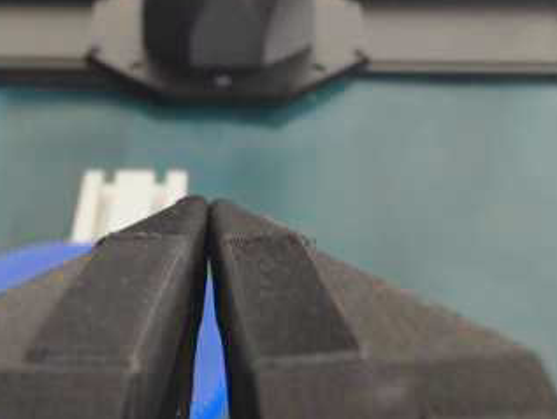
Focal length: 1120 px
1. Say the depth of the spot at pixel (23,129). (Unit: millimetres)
Approximately 750mm.
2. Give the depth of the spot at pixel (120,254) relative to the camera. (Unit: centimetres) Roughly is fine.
I'd estimate 13cm.
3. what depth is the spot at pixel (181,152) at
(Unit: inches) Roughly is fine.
Estimated at 29in.
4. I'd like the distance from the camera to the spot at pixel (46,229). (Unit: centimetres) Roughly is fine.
65cm from the camera.
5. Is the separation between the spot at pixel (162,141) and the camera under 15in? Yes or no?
No.
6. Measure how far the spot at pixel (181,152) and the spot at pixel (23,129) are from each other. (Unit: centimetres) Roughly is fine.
Around 11cm, point to point.
